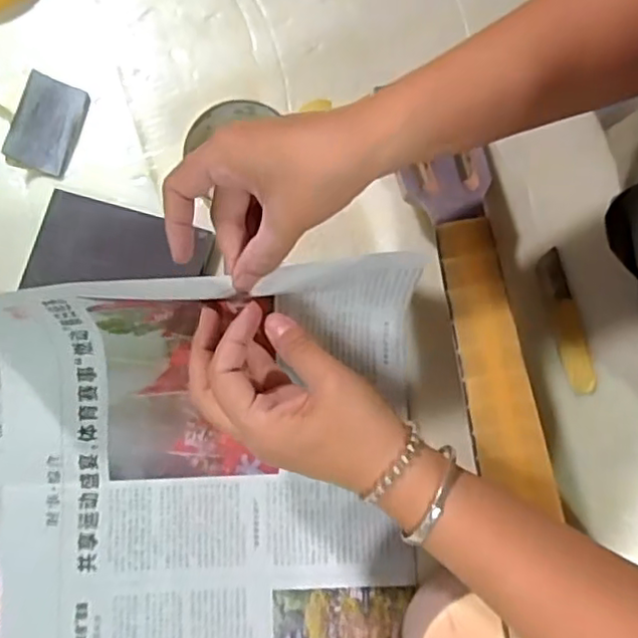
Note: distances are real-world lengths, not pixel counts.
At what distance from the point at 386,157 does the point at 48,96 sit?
0.293m

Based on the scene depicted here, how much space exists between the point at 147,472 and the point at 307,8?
1.183 feet

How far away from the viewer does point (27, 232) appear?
0.465m

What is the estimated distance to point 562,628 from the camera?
0.292 m

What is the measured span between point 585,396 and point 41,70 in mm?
467

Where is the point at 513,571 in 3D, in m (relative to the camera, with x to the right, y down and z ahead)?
(0.087, 0.112, 0.300)

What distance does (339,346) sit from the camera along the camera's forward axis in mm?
441

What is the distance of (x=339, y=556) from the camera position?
0.442 metres

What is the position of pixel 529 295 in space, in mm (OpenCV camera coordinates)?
(150, -17, 457)

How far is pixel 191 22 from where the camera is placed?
0.482m

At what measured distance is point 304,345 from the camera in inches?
12.98

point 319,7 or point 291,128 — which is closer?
point 291,128

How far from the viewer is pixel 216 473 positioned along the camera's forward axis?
446mm

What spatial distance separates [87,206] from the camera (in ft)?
1.497

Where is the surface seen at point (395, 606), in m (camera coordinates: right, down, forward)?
(0.050, 0.186, 0.439)

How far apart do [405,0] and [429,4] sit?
0.019 metres

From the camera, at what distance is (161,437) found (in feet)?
1.447

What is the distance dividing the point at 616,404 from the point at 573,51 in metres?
0.249

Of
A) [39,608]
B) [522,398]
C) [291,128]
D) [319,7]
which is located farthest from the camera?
[319,7]

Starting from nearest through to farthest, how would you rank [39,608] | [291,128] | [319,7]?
[291,128]
[39,608]
[319,7]

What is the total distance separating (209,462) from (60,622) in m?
0.135

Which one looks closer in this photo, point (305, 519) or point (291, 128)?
point (291, 128)

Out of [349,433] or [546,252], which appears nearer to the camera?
[349,433]
